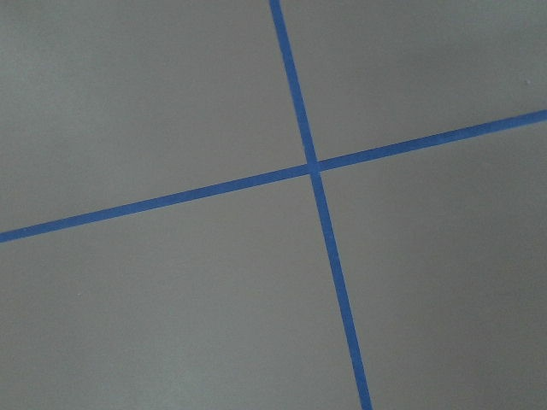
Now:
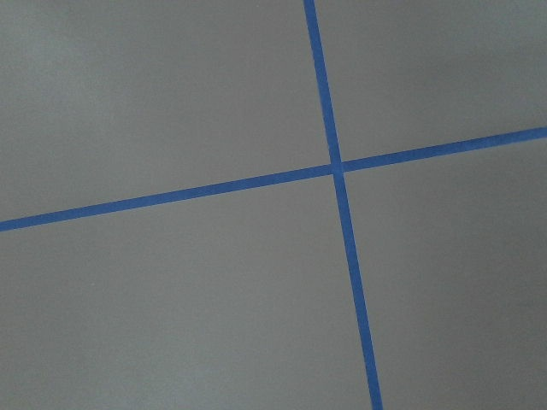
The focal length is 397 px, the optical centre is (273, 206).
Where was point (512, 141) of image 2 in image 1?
[485, 131]
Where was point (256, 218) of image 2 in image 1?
[237, 221]
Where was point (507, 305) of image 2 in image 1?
[489, 295]
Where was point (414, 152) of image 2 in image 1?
[389, 148]
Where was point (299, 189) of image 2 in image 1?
[277, 190]
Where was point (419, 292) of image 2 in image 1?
[400, 286]
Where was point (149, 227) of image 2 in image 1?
[132, 235]
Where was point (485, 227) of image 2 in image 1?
[462, 218]
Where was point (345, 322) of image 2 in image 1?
[329, 319]
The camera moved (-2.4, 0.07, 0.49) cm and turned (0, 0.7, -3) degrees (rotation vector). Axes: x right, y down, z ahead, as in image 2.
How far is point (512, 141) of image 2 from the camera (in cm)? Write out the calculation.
In image 1: (485, 131)
Lens distortion: small
Corrected for the turn = (485, 131) rotated by (0, -0.7, 3) degrees = (482, 142)
Parallax in x = 482 - 512 = -30 px
Pixels from centre = 482 - 273 = 209 px
Depth = (focal length · move right - pixels from centre · move ahead) / parallax = (397 · (-2.4) - 209 · 0.49) / (-30) = (-952.8 - 102.41) / (-30) = -1055.21 / (-30) = 35.2 cm
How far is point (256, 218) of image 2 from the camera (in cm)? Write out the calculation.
In image 1: (237, 221)
Lens distortion: small
Corrected for the turn = (237, 221) rotated by (0, -0.7, 3) degrees = (231, 219)
Parallax in x = 231 - 256 = -25 px
Pixels from centre = 231 - 273 = -42 px
Depth = (focal length · move right - pixels from centre · move ahead) / parallax = (397 · (-2.4) - (-42) · 0.49) / (-25) = (-952.8 - (-20.58)) / (-25) = -932.22 / (-25) = 37.3 cm
